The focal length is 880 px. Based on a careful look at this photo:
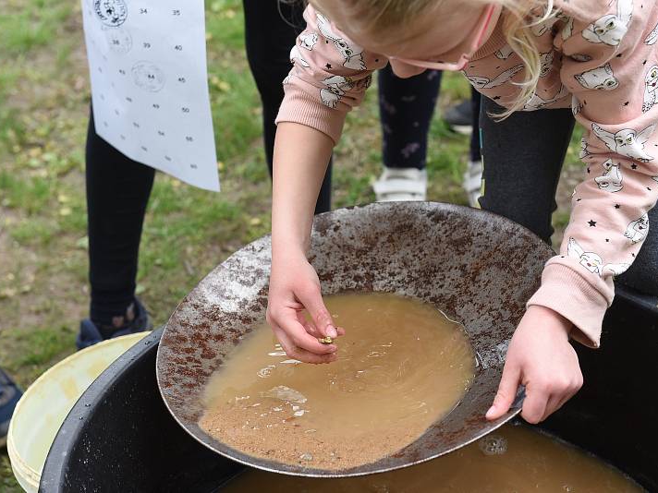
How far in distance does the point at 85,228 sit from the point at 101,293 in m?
0.61

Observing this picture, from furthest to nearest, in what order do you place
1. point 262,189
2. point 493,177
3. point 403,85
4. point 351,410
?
point 262,189
point 403,85
point 493,177
point 351,410

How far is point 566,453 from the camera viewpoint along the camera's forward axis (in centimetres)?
151

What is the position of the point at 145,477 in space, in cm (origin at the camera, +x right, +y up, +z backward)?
(-28, -35, -133)

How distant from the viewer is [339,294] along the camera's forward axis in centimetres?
146

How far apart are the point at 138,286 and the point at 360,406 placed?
3.75 ft

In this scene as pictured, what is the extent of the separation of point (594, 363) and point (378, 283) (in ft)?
1.22

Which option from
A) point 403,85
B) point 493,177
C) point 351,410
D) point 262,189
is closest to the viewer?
point 351,410

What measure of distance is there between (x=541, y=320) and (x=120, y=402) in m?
0.59

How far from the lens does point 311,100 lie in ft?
4.27

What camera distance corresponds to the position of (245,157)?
2.65 m

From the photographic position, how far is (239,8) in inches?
129

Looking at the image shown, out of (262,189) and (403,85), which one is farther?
(262,189)

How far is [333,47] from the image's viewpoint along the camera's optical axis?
1.25 metres

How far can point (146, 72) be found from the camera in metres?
1.49

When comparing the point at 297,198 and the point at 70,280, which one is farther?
the point at 70,280

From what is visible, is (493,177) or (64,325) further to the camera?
(64,325)

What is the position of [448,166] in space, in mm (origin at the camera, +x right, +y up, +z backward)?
(345, 230, -2548)

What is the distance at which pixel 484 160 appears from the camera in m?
1.52

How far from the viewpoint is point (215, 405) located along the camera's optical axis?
4.07ft

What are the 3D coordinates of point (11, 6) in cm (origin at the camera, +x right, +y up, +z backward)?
(-122, 93, -340)

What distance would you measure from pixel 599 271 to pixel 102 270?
1108 mm

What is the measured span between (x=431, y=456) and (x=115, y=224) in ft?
3.18
